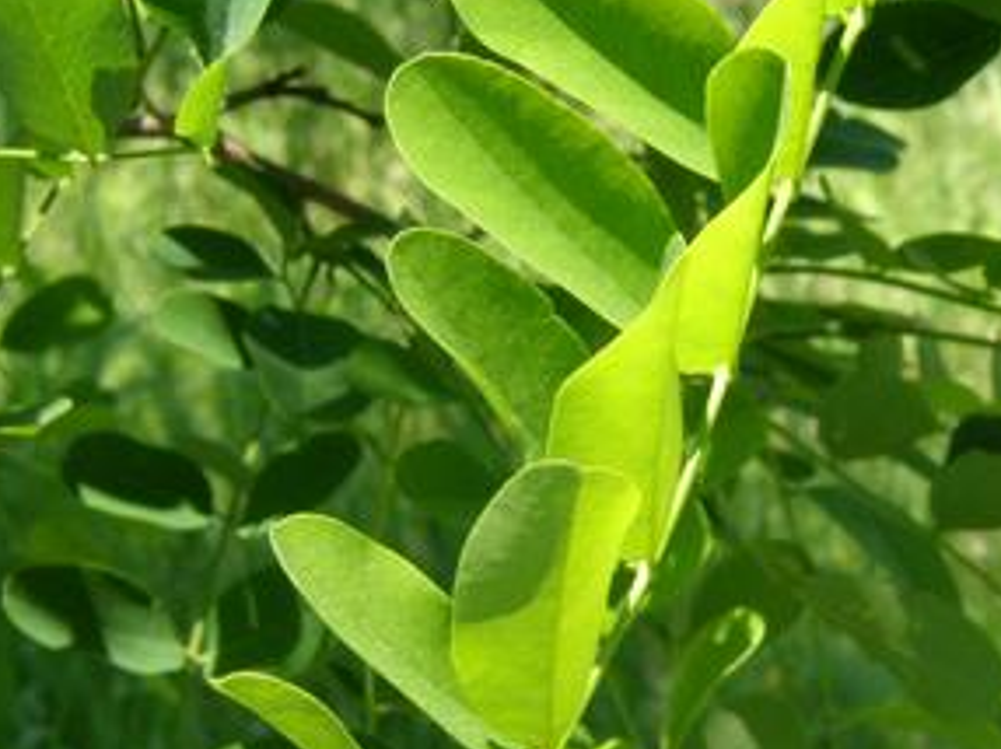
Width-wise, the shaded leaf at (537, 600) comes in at 0.016 meters.
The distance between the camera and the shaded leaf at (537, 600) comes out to 0.511 meters.
